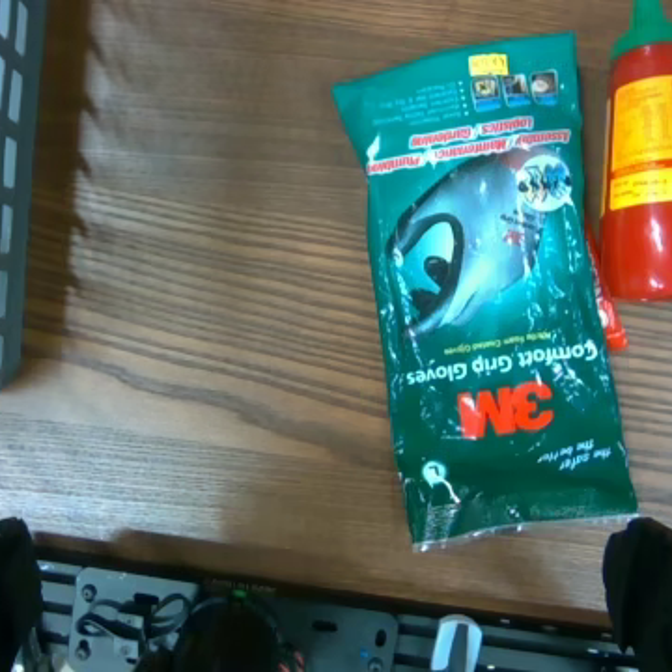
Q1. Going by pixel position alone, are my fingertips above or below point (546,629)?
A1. Above.

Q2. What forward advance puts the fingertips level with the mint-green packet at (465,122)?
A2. About 0.288 metres.

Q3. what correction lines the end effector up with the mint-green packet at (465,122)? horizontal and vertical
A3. Right 0.075 metres and up 0.031 metres.

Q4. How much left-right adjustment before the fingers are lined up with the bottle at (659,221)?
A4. Right 0.176 metres.

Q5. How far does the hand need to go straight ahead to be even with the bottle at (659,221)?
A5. About 0.248 metres.

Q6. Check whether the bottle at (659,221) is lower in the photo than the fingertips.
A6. No.

